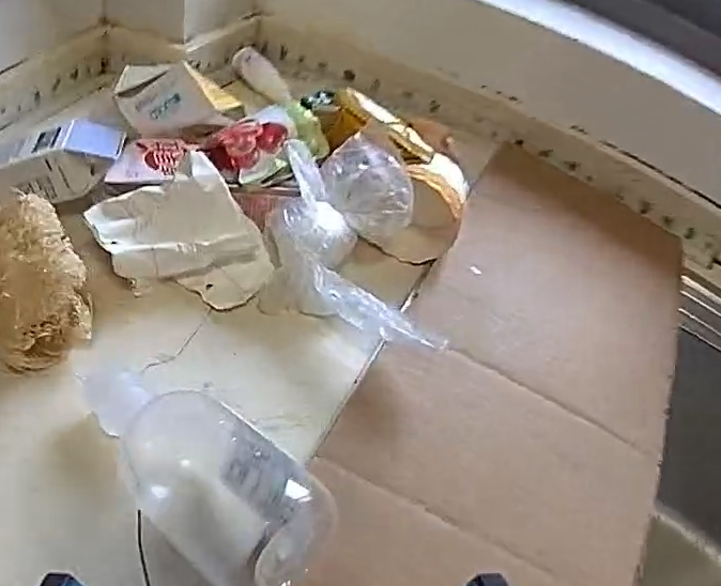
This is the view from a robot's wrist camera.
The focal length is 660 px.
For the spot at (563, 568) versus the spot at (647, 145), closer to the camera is the spot at (563, 568).
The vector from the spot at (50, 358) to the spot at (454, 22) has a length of 40.9 centimetres.
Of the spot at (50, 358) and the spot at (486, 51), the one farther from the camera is the spot at (486, 51).
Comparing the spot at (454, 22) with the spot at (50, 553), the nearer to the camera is the spot at (50, 553).
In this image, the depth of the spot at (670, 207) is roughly 50.1 centimetres.
